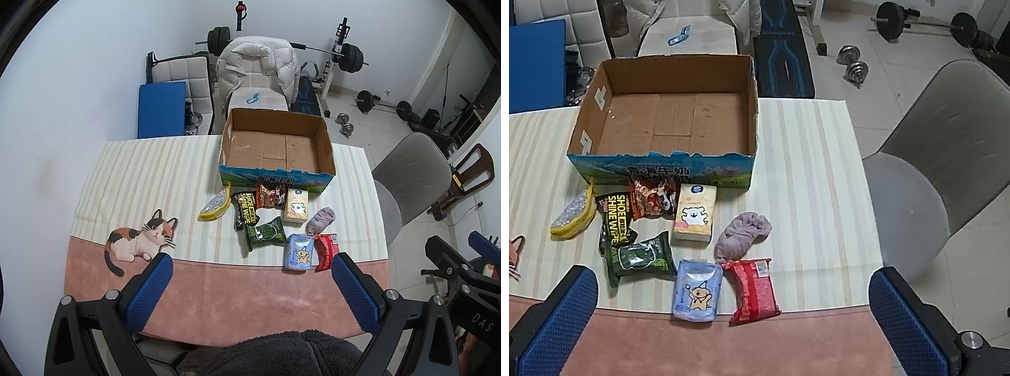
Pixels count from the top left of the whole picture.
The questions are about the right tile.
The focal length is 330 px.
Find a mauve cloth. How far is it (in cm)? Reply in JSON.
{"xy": [743, 232], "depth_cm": 50.9}
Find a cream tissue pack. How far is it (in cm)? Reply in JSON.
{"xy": [695, 221], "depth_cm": 51.6}
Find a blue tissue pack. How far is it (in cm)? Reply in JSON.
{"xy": [699, 290], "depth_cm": 47.5}
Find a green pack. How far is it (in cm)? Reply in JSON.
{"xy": [639, 258], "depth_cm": 48.0}
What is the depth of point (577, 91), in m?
1.085
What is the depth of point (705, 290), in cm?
47.5
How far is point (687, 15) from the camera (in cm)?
132.3
